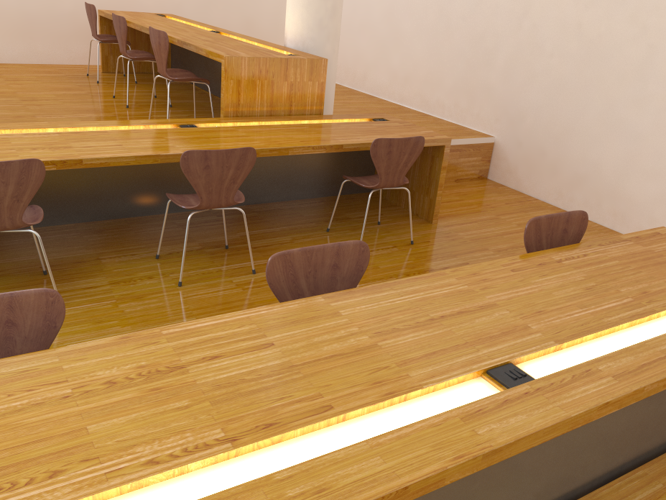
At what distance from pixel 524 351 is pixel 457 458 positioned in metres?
0.53

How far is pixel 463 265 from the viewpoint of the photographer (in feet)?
12.5

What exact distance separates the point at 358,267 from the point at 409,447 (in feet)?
2.96

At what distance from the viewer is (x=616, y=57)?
449 cm

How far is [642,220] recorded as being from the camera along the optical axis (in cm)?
447

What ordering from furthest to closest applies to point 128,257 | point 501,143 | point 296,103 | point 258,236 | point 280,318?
1. point 501,143
2. point 296,103
3. point 258,236
4. point 128,257
5. point 280,318

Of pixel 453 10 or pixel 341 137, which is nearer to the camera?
pixel 341 137

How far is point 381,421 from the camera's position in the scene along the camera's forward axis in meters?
1.44

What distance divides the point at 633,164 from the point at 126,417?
13.6 feet

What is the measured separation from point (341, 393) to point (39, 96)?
4.80m

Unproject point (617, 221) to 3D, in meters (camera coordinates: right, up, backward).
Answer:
(2.08, 0.21, -4.64)

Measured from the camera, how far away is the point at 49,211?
3.73 meters

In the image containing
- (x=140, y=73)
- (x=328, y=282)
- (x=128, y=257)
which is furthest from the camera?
(x=140, y=73)

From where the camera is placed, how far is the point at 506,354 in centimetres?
172

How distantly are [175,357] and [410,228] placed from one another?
8.56 feet

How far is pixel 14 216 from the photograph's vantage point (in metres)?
2.70

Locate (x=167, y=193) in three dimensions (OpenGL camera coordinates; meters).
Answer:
(-0.85, 0.29, -3.27)

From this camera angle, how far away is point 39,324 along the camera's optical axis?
1.64 metres

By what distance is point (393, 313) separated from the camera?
187 centimetres

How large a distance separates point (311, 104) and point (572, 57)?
2027 millimetres

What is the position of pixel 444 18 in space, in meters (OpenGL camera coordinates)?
(1.03, 2.13, -5.87)

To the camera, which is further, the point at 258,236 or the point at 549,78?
the point at 549,78

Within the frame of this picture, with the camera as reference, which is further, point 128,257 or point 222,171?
point 128,257
